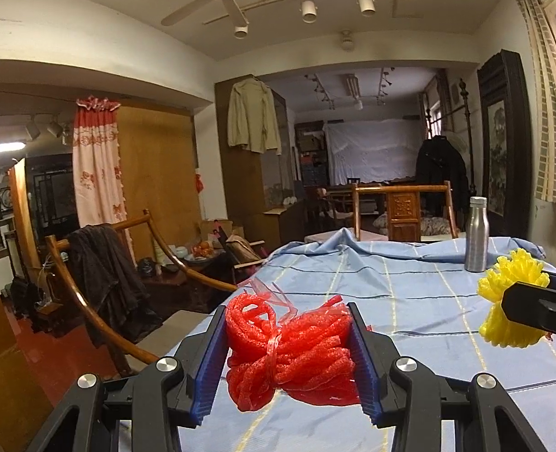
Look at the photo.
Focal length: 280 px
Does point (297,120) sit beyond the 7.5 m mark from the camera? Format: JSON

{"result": false}

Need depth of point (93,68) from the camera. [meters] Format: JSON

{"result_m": 1.17}

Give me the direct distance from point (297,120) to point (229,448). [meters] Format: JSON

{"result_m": 5.42}

